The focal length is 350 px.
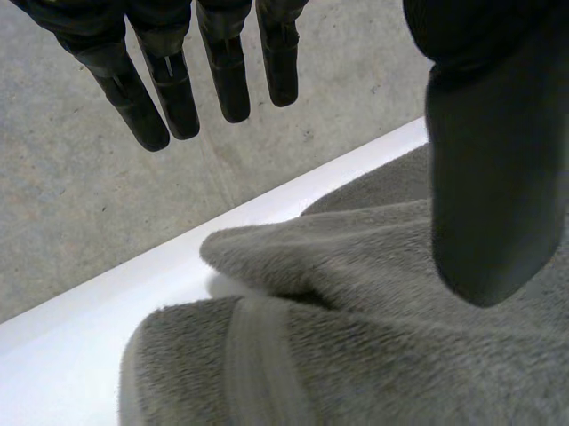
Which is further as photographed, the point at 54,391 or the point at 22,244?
the point at 22,244

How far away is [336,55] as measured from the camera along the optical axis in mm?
751

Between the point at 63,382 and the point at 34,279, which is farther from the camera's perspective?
the point at 34,279

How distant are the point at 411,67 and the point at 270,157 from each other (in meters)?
0.44

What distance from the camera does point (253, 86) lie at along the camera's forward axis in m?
0.68

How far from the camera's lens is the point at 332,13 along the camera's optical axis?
733mm

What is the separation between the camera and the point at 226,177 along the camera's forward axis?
0.68 m

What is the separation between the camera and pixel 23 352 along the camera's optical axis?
1.327 feet

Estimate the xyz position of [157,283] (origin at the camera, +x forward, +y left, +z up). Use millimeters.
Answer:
(449, 164, -87)

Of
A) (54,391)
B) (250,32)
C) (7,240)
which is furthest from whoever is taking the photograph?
(250,32)

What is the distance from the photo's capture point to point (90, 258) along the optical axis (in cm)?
59.4

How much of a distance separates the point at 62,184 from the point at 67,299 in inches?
7.28

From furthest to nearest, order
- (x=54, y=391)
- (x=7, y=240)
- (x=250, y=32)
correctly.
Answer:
(x=250, y=32) > (x=7, y=240) > (x=54, y=391)

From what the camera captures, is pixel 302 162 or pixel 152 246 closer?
pixel 152 246

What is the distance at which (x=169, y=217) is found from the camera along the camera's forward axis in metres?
0.64

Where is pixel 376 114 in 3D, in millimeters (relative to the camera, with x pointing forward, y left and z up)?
(819, -214, 238)

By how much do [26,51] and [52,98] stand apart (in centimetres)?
7.1

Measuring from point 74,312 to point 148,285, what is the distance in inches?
4.34

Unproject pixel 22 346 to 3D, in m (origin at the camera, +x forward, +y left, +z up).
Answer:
(0.423, 0.322, -0.160)

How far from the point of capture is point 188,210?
2.160 feet

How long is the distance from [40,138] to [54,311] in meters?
0.27

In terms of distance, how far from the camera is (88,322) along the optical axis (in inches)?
16.39

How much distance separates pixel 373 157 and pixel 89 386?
0.56 meters
